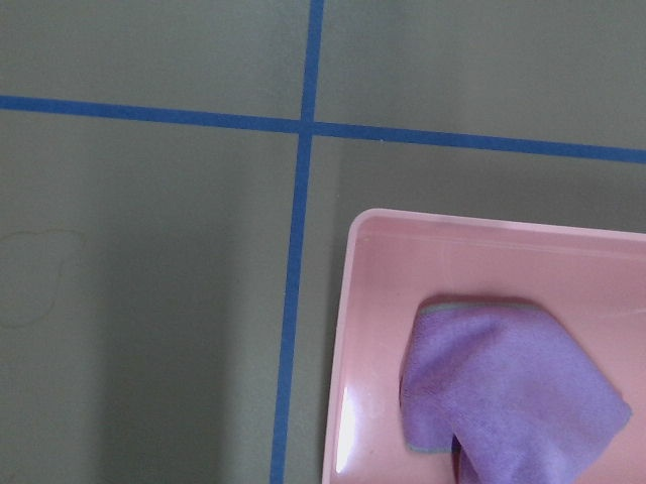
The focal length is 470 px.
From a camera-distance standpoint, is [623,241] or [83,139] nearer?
[623,241]

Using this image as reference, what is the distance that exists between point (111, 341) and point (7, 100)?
19.1 cm

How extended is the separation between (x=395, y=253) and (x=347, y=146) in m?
0.088

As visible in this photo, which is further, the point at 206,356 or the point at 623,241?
the point at 206,356

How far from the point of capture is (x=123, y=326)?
1.125 ft

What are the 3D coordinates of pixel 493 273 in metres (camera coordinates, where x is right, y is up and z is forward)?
(0.128, -0.025, 0.353)

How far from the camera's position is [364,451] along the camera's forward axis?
1.144 feet

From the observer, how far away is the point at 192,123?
34.4 centimetres

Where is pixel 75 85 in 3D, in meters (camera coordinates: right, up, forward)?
(-0.182, 0.114, 0.340)

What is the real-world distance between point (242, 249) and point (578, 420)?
0.263m

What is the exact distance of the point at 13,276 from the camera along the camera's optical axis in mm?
339

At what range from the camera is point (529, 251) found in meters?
0.353

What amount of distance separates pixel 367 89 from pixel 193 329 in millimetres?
221

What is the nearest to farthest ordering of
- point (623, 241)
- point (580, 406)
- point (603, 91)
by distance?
point (623, 241)
point (580, 406)
point (603, 91)

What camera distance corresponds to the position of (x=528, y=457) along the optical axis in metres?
0.283

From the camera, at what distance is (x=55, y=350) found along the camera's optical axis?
341 millimetres

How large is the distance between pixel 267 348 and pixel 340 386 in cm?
6.1

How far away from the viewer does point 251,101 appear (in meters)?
0.346

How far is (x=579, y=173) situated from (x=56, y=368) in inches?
16.48

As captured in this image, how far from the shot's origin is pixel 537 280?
0.355m

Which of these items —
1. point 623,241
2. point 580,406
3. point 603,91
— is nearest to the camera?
point 623,241

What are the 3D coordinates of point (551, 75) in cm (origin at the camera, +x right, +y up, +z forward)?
(17.4, 12.7, 35.6)
